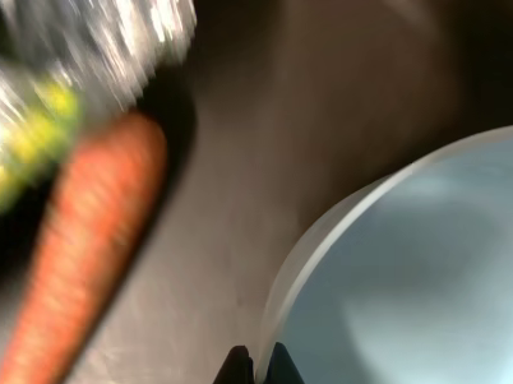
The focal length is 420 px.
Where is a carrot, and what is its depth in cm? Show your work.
Position in the image: (109, 185)
Opposite edges: (32, 272), (105, 304)
Size in pixels = sqrt((105 - 32)^2 + (304 - 272)^2) = 80 px
Real size ≈ 2.5 cm
Distance from the camera = focal length * real size / size in pixels = 420 * 2.5 / 80 = 13.1 cm
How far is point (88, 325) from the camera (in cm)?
13.9
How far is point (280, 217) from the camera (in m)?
0.148
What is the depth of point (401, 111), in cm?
14.3
